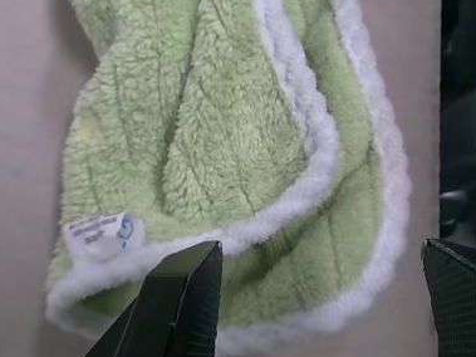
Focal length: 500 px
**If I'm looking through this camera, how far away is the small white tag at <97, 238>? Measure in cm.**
About 13.0cm.

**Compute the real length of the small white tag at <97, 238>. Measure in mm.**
About 21mm.

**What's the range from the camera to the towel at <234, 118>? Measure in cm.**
About 14.1cm.

